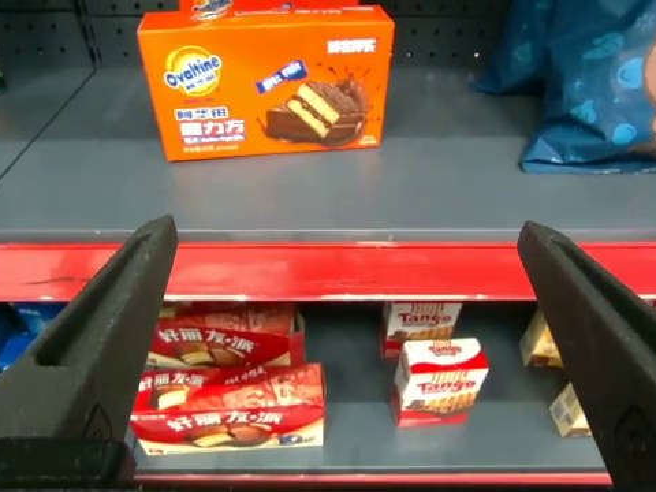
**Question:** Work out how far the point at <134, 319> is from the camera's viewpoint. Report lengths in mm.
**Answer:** 93 mm from the camera.

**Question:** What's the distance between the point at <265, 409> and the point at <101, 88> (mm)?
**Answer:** Approximately 410 mm.

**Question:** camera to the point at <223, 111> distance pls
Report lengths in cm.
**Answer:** That's 34 cm.

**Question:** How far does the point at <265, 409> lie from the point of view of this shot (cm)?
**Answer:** About 55 cm from the camera.

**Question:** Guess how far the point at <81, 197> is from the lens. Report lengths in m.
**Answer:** Somewhere near 0.33 m.

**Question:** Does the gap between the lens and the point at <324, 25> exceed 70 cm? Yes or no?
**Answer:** no

